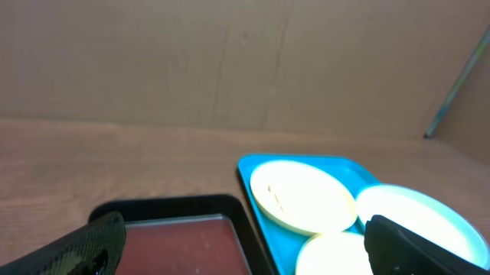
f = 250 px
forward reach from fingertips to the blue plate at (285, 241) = 18.1 cm.
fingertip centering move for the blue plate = 5.5 cm right and 21.6 cm down.
